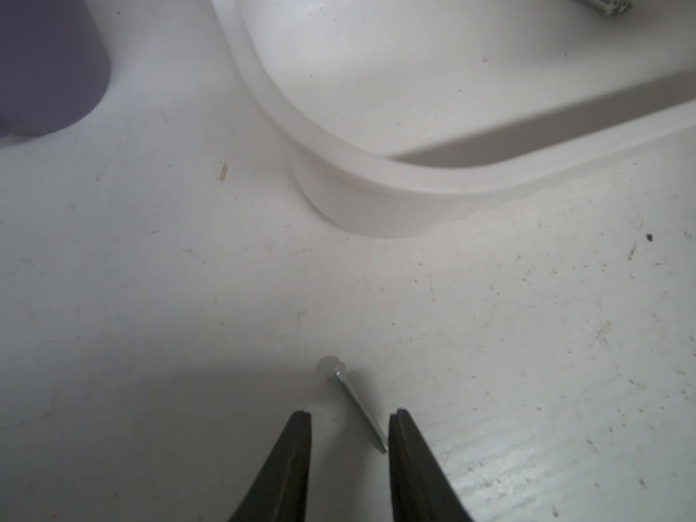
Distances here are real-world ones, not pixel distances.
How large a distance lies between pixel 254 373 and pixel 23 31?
0.13 meters

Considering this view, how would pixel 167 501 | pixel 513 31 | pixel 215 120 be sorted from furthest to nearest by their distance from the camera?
pixel 513 31 > pixel 215 120 > pixel 167 501

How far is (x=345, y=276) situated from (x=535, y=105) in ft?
0.42

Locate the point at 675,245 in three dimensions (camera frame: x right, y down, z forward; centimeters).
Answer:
(15.5, -0.7, 13.6)

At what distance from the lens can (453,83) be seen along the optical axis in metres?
0.15

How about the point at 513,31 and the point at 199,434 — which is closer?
the point at 199,434

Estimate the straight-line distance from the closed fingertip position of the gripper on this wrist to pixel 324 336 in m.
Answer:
0.03

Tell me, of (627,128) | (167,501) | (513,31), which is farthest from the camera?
(513,31)

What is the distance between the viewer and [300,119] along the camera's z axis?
6.1 cm

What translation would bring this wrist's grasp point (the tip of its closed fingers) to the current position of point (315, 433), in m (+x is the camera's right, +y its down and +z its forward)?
(-0.013, 0.009, 0.011)

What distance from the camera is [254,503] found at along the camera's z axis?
0.204 ft

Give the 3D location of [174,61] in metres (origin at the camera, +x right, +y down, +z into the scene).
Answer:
(-0.084, -0.091, 0.141)

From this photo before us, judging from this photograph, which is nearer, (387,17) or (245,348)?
(245,348)

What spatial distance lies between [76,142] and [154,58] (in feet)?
0.17

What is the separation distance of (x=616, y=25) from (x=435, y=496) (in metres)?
0.24

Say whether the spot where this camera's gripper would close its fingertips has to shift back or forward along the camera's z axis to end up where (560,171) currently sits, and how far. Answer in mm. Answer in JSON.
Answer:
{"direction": "back", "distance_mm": 33}

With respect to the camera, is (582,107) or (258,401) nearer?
(258,401)

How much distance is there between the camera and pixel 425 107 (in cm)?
14.1

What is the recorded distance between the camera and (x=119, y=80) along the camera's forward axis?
0.449ft

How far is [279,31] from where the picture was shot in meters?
0.14

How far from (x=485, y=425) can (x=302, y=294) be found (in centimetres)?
8.4

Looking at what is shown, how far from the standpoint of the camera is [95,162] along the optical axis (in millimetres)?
126

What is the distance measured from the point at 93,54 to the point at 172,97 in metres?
0.03

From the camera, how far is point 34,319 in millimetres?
110

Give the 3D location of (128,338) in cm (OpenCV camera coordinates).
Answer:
(-8.1, 2.7, 11.1)

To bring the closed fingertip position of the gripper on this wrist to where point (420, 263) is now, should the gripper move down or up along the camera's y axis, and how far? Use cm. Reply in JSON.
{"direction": "up", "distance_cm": 4.8}

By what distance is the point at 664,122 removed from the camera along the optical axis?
0.225ft
